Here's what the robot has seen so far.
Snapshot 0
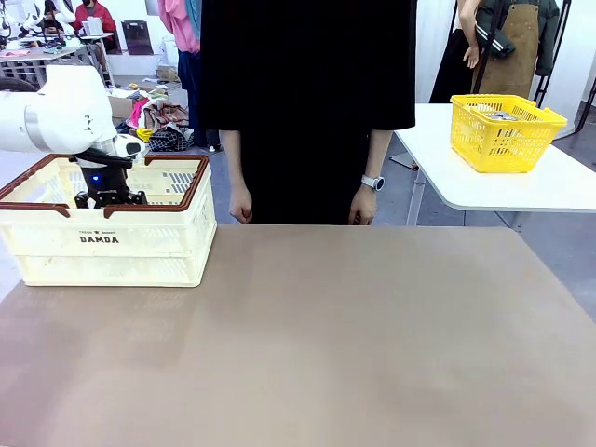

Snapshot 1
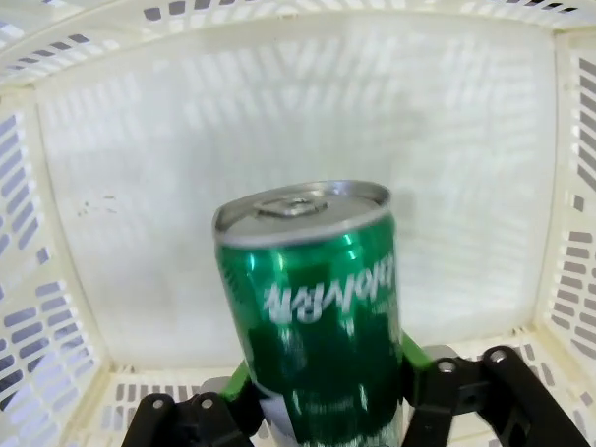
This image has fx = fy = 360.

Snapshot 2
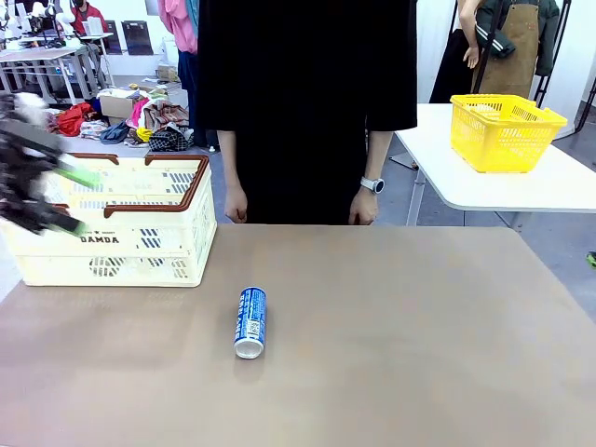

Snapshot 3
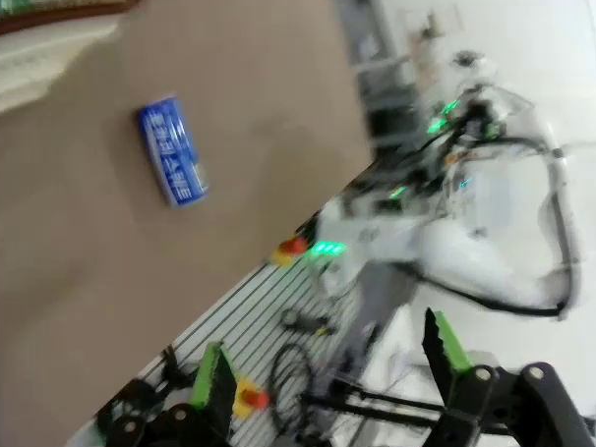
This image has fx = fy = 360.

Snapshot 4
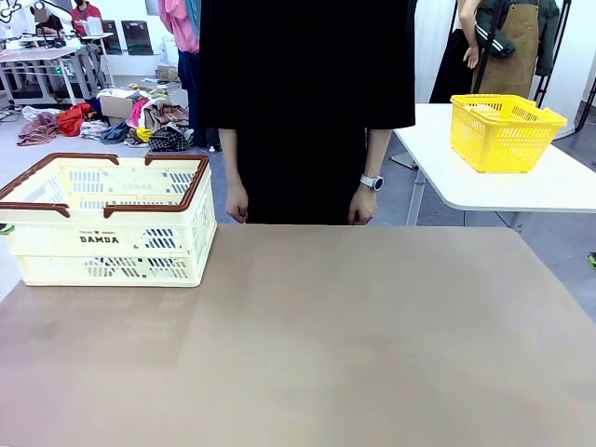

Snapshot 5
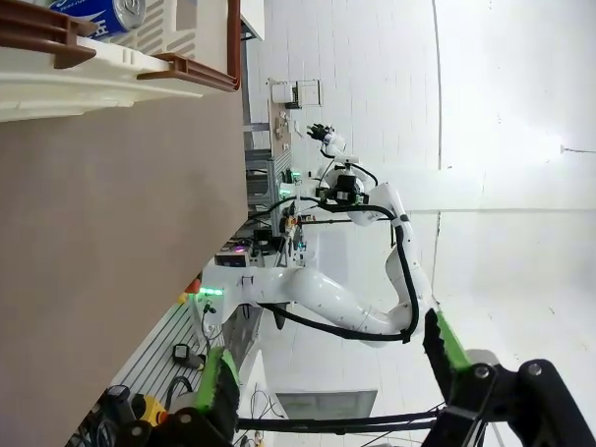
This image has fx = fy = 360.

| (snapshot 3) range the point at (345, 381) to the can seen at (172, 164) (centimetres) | 84.0 |
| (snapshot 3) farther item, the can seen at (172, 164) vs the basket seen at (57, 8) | can |
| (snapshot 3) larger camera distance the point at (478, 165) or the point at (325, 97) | point at (478, 165) |
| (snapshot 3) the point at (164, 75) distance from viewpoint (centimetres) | 43.3 |
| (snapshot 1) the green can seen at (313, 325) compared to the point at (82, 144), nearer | green can seen at (313, 325) |
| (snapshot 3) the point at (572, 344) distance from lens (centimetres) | 239.6 |
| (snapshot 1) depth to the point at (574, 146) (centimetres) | 18.2 |
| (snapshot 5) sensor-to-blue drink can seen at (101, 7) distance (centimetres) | 16.4 |
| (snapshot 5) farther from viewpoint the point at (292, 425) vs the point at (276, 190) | point at (276, 190) |
